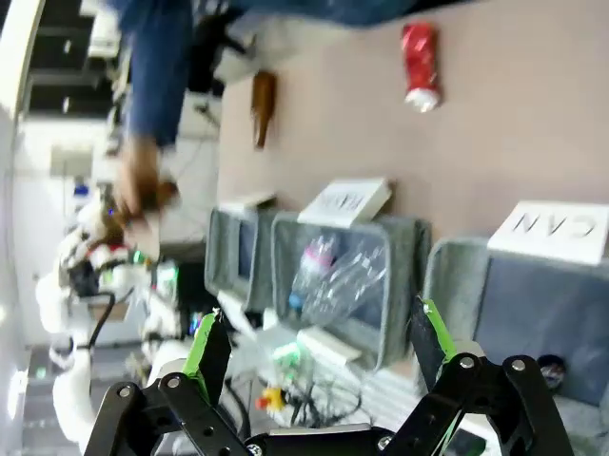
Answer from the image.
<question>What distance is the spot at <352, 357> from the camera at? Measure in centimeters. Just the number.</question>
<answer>52.9</answer>
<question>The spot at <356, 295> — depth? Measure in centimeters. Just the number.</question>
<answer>57.7</answer>
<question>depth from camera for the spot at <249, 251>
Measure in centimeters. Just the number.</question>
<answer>91.4</answer>
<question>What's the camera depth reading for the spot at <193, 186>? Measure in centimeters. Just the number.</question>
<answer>289.7</answer>
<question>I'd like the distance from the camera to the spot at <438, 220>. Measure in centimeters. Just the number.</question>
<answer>48.5</answer>
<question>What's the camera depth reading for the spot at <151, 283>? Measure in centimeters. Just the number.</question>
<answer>189.0</answer>
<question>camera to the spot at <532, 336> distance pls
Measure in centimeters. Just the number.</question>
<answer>36.3</answer>
